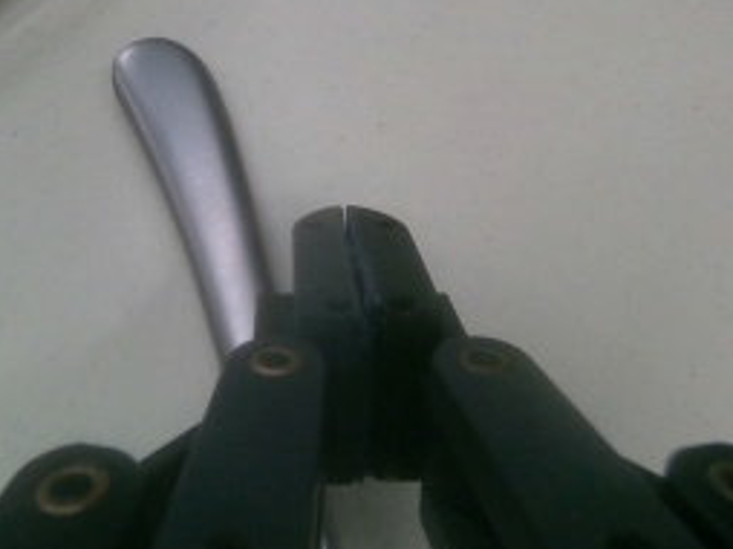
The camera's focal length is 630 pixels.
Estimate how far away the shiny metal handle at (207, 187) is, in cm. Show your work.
Actual size ≈ 1.4 cm
Endpoints: (172, 202), (244, 173)
Size in the image = √((244 − 172)² + (202 − 173)²) = 78 px
Distance from the camera = focal length × actual size / size in the image = 630 × 1.4 / 78 = 11.3 cm
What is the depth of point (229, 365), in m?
0.07
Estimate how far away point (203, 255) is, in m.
0.11
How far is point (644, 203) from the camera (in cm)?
12.7
